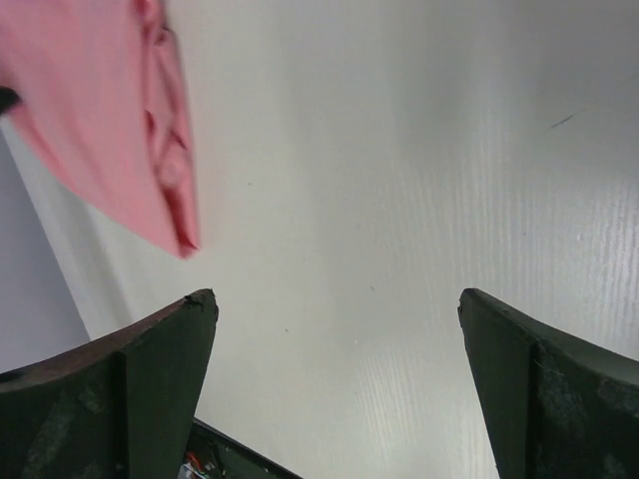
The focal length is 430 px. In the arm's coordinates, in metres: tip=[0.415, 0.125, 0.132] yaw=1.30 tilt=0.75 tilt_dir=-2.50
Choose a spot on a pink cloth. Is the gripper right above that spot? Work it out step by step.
Pink cloth: at (81, 52)
Going straight down, the gripper lands at: (474, 198)
Gap right in the image ≈ -0.369 m
Gap up in the image ≈ 0.074 m
Image right, in the arm's axes = (cos(yaw), sin(yaw)) = (cos(1.30), sin(1.30)) = (0.267, 0.964)
Image up, in the arm's axes = (-sin(yaw), cos(yaw)) = (-0.964, 0.267)
Move = gap right × image right + gap up × image up = -0.369 × (0.267, 0.964) + 0.074 × (-0.964, 0.267) = (-0.170, -0.336) m
Target = tip + move = (0.415, 0.125) + (-0.170, -0.336) = (0.245, -0.211) m
Distance to move = √((-0.170)² + (-0.336)²) = 0.377 m
Lined up (within 0.02 m)? 0.377 ≥ 0.02, so no
